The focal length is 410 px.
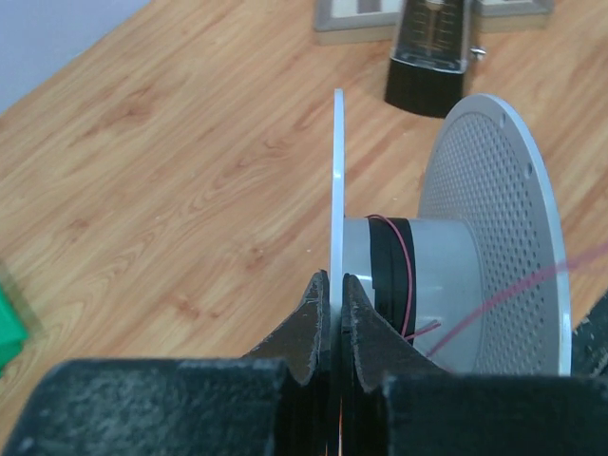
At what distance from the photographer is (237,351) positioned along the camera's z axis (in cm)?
40.7

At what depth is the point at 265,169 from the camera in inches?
18.84

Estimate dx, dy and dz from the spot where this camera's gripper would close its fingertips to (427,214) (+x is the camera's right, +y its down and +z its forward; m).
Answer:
(0.060, -0.027, 0.085)

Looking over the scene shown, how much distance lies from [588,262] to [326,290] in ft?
1.182

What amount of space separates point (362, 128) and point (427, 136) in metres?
0.074

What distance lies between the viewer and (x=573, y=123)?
42.0cm

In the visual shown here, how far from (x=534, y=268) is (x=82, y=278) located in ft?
1.561

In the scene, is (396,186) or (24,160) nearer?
(396,186)

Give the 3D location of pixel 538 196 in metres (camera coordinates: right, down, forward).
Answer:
(0.073, -0.010, 0.122)

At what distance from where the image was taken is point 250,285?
430mm

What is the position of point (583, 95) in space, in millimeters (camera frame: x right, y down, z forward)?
(312, -148, 430)

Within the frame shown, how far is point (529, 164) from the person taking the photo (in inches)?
5.06

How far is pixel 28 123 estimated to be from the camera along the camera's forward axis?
1.918 feet

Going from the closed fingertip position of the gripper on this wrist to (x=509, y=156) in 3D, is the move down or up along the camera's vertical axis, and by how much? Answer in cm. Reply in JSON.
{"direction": "up", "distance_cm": 4.5}

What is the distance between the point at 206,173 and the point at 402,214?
0.763ft

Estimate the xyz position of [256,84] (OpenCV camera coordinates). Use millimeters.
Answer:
(-60, -183, 531)

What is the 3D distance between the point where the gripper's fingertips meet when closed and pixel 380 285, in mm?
26

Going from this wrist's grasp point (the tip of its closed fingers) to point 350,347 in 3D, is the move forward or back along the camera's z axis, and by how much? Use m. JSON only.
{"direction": "back", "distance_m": 0.066}

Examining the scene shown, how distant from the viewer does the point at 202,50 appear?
57.3 centimetres

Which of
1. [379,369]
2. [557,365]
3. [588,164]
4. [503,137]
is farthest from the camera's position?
[588,164]

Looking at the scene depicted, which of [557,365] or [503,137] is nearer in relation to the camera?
[557,365]

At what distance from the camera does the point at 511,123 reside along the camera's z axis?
143 millimetres

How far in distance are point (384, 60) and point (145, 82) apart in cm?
31.8

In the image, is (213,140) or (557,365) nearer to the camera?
(557,365)

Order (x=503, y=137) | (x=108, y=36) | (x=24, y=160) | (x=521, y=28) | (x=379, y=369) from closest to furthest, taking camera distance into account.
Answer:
(x=379, y=369) < (x=503, y=137) < (x=521, y=28) < (x=24, y=160) < (x=108, y=36)

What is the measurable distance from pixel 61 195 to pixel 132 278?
0.159 m

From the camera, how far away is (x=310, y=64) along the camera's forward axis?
0.525m
